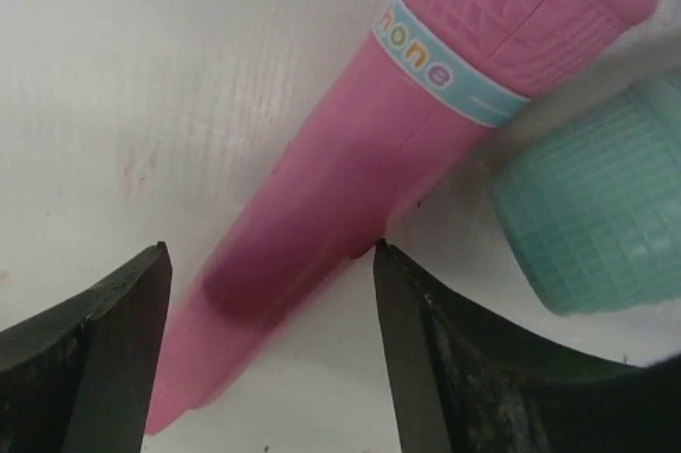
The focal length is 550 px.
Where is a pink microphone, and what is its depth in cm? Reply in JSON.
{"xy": [457, 58], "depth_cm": 9.8}
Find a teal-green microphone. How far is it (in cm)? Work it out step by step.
Location: (623, 197)
Edges: (606, 101), (660, 300)
Span in pixels = √((660 - 606)² + (300 - 101)²) = 206 px
Real span ≈ 4.1 cm
Depth = focal length × real span / span in pixels = 550 × 4.1 / 206 = 10.9 cm
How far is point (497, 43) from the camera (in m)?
0.094
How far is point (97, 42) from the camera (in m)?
0.166
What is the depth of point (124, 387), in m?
0.106
